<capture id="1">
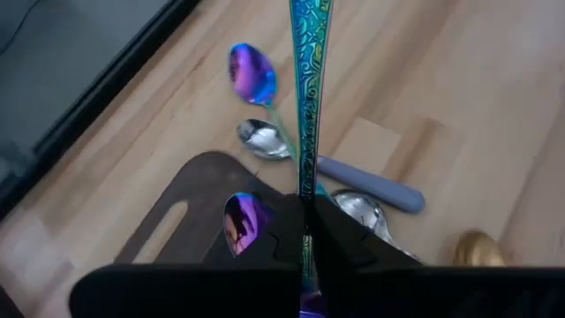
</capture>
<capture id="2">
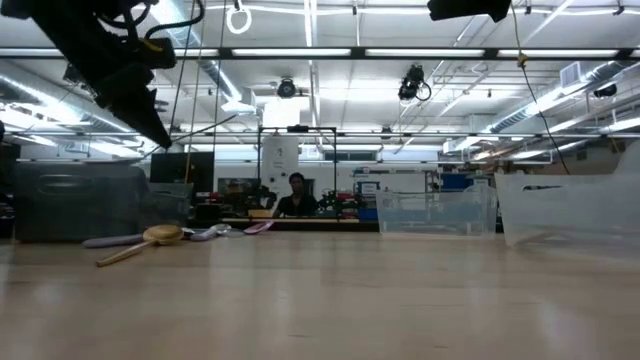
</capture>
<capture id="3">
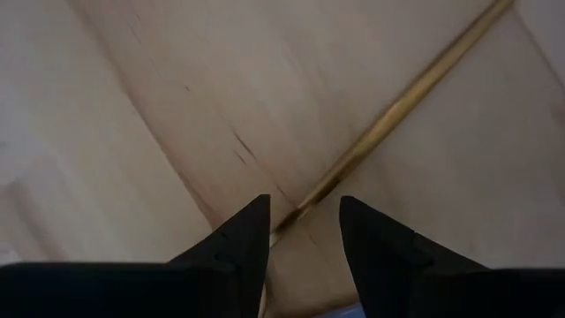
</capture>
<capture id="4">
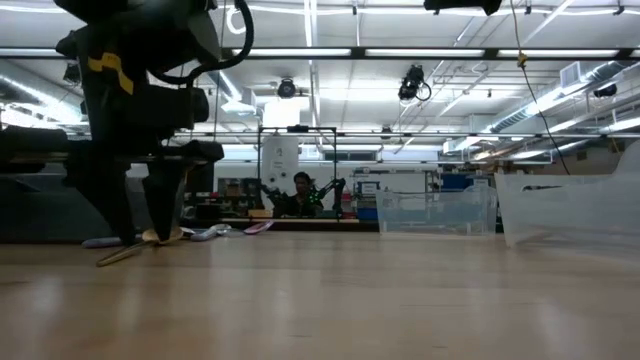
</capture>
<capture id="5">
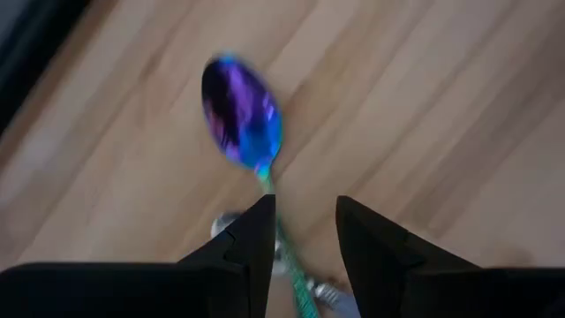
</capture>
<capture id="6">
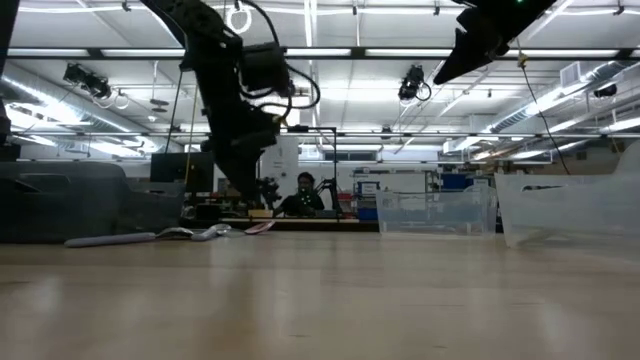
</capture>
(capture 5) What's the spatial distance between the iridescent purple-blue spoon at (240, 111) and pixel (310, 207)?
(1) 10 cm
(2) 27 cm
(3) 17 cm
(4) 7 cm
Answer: 4
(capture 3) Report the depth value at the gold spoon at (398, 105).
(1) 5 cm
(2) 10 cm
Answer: 2
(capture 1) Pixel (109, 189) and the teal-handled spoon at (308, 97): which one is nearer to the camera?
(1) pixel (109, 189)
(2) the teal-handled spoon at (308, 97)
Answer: 2
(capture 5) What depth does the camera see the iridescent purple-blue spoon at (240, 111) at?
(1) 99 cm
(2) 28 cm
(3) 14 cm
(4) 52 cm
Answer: 3
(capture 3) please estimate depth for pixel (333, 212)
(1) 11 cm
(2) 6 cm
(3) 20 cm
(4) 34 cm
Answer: 1
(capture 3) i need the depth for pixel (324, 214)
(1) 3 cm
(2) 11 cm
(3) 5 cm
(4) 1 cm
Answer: 2
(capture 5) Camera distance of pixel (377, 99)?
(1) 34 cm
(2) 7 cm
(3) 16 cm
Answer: 3
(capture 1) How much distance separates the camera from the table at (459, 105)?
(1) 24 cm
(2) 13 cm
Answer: 1
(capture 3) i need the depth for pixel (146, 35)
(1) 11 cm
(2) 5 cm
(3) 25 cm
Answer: 1
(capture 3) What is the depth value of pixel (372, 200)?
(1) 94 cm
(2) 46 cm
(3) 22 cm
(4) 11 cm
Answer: 4
